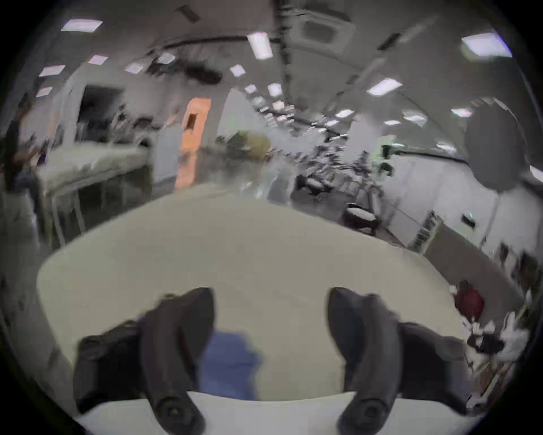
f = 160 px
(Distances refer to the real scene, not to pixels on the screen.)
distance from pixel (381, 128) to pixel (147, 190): 6.9 meters
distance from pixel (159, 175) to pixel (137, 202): 0.8 meters
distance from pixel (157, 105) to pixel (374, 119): 8.7 meters
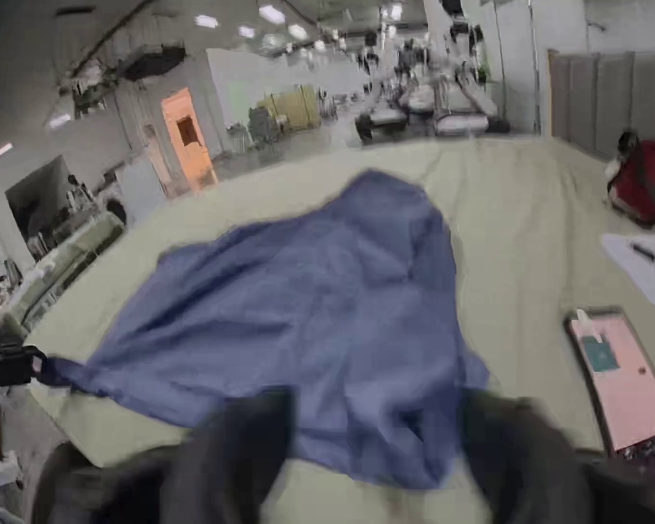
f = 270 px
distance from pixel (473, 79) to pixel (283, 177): 2.1 meters
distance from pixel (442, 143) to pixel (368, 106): 3.1 meters
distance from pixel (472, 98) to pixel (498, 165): 2.0 meters
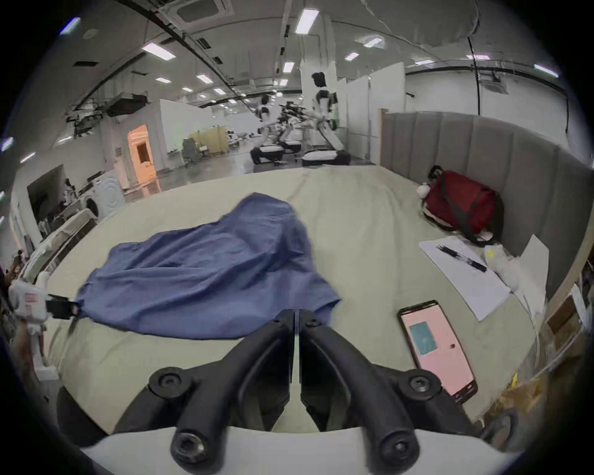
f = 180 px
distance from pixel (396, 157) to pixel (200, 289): 1.0 meters
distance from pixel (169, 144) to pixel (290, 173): 7.0 meters
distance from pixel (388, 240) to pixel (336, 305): 0.2 meters
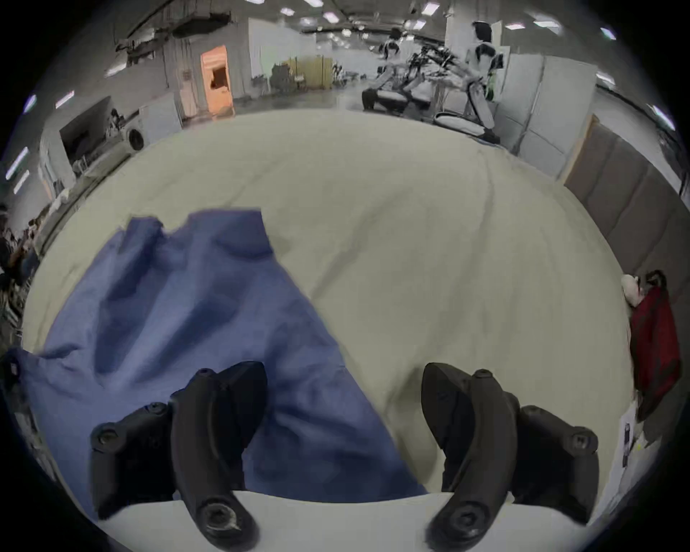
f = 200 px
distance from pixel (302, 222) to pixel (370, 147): 0.2 meters
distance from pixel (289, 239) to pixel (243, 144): 0.3 meters
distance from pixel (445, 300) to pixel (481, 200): 0.2 meters
